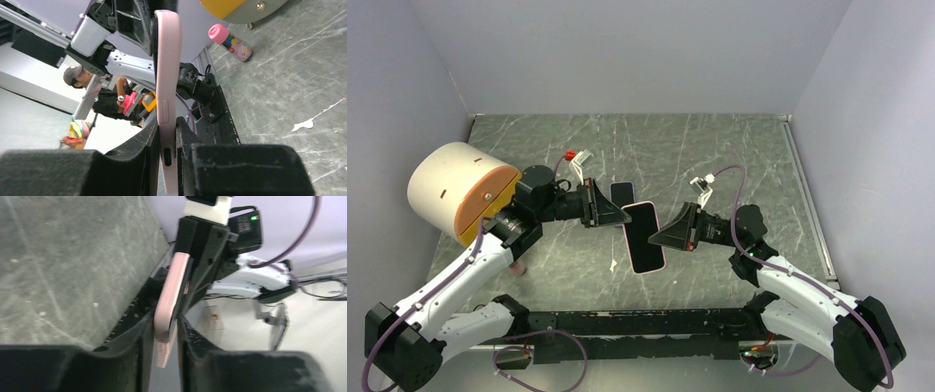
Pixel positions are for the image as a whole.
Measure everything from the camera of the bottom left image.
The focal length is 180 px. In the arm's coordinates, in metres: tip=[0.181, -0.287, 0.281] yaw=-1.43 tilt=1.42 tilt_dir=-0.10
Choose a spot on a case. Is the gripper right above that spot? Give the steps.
Case: pixel (171, 290)
Where the gripper would land: (28, 339)
Offset right in the picture ~ -0.015 m, ignoring height (the point only appears right of the landing spot because of the viewpoint)
Offset up in the picture ~ 0.014 m
Picture right, in the arm's axes = (cos(yaw), sin(yaw)) = (cos(-1.43), sin(-1.43)) = (0.140, -0.990)
Picture up, in the arm's axes = (-sin(yaw), cos(yaw)) = (0.990, 0.140)
Move = offset right * picture right + offset up * picture up = -0.015 * (0.140, -0.990) + 0.014 * (0.990, 0.140) = (0.012, 0.017) m
Target = tip + move = (0.181, -0.287) + (0.012, 0.017) = (0.193, -0.270) m
Length of the move = sqrt(0.012**2 + 0.017**2) = 0.021 m
Lined up (within 0.02 m)? 0.021 >= 0.02, so no
